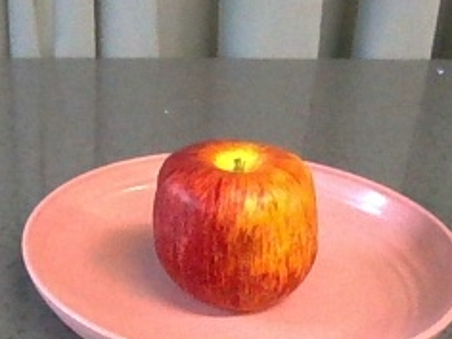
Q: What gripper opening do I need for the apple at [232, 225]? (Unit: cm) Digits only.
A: 6.7
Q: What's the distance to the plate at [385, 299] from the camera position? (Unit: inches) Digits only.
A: 13.4
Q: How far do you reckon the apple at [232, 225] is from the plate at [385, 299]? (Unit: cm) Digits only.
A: 9.1
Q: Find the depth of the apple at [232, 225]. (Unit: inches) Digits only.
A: 11.8
